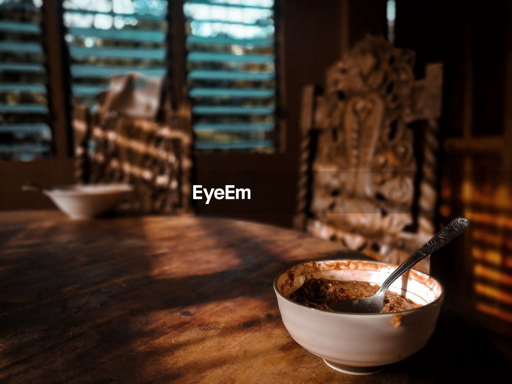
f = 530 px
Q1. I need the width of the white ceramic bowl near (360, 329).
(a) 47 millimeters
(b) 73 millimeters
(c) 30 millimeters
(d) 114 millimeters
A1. (d) 114 millimeters

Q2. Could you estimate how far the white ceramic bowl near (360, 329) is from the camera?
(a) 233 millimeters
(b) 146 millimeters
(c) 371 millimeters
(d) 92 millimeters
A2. (c) 371 millimeters

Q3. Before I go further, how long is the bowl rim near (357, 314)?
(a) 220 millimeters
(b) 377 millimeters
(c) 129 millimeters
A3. (c) 129 millimeters

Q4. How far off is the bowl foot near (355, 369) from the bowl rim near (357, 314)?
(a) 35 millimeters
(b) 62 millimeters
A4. (b) 62 millimeters

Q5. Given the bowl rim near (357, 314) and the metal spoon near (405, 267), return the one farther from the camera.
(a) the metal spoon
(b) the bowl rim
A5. (a) the metal spoon

